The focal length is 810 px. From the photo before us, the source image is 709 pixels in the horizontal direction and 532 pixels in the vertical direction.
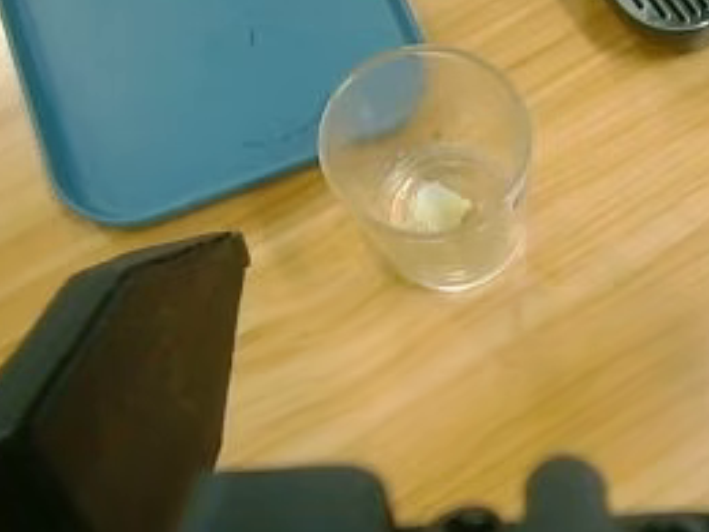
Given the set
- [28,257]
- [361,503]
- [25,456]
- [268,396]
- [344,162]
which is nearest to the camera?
[361,503]

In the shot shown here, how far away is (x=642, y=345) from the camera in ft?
1.060

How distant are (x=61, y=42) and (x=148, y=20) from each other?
0.040m

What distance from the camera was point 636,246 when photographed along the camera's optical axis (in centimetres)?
33.5

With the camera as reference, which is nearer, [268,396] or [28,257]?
[268,396]

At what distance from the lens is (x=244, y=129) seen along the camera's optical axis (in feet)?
1.268

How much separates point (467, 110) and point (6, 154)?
20.9 centimetres

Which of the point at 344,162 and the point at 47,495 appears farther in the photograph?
the point at 344,162

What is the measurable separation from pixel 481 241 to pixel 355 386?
0.274 feet

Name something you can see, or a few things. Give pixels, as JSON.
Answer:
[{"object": "glass", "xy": [424, 167]}]

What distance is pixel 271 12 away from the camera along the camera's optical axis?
0.401m

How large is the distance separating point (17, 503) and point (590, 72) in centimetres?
33.1

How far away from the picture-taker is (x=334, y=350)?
0.351m

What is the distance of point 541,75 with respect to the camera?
367 mm

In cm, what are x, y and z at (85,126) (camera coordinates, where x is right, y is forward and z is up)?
(-11.6, 40.2, 6.2)

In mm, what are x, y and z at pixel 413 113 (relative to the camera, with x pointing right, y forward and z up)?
(24, 336, 62)

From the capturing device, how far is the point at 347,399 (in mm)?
344

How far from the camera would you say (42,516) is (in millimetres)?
85
